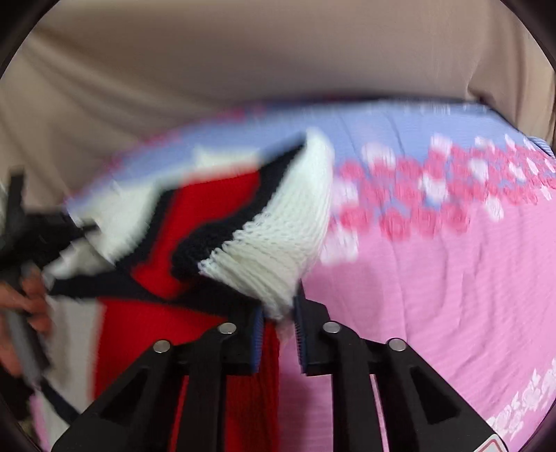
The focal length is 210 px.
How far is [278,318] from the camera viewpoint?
0.344ft

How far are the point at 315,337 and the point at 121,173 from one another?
53.4 cm

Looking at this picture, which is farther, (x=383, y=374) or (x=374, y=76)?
(x=374, y=76)

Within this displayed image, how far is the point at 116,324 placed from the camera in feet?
0.512

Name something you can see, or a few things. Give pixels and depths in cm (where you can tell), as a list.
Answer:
- flowered cloth (434, 261): 14.0 cm
- sweater (208, 222)

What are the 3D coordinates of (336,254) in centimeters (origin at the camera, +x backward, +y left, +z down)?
(-16.7, -4.6, 1.6)

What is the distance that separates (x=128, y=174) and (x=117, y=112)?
15.6 cm

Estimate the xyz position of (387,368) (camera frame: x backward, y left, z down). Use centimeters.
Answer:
(-5.9, -3.9, 4.8)

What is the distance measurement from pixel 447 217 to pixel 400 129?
0.150 metres

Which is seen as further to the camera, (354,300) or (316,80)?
(316,80)

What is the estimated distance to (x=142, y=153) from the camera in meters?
0.434

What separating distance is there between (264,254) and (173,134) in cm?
46.5

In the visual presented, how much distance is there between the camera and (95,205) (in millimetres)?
324

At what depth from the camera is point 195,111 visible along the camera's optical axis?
36.9 centimetres

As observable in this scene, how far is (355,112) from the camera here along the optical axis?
279 mm

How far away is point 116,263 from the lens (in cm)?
19.8

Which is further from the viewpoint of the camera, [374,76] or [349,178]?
[374,76]

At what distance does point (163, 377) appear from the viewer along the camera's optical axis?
0.052 meters
